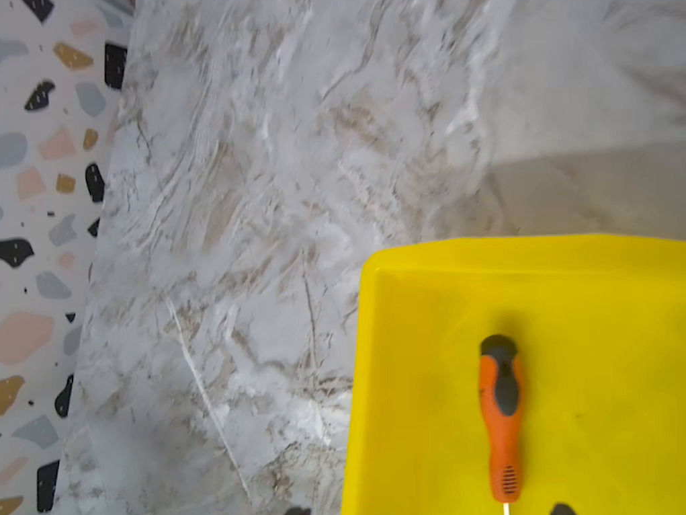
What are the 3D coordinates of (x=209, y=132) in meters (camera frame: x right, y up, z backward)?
(-0.126, 0.115, -0.488)

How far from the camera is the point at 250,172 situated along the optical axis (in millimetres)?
440

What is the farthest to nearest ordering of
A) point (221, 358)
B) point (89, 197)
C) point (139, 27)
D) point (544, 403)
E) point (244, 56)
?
point (89, 197) → point (139, 27) → point (244, 56) → point (221, 358) → point (544, 403)

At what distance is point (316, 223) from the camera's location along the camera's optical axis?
0.38m

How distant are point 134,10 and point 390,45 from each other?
450mm

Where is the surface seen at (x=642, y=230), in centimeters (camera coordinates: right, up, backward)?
(16.5, 1.4, -22.3)

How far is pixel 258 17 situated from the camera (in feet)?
1.53

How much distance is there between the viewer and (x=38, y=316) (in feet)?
2.01

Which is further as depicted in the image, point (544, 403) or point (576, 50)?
point (576, 50)

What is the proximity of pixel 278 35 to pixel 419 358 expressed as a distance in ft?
1.05

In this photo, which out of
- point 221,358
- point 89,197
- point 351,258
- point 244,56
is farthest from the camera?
point 89,197

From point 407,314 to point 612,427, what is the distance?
12.4 cm

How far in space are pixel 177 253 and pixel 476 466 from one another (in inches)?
13.95

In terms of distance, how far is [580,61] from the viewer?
26.0cm

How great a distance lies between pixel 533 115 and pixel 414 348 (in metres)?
0.16

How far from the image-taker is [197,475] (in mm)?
422

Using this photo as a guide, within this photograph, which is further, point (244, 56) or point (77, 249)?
point (77, 249)

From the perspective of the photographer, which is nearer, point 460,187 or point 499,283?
point 499,283

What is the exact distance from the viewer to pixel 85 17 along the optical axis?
2.099 ft

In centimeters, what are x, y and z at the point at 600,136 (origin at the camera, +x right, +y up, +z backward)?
(15.2, 6.7, -24.6)

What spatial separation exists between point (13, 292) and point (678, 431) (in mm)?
666

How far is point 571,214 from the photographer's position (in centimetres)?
25.0

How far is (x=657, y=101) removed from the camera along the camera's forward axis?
0.23 meters
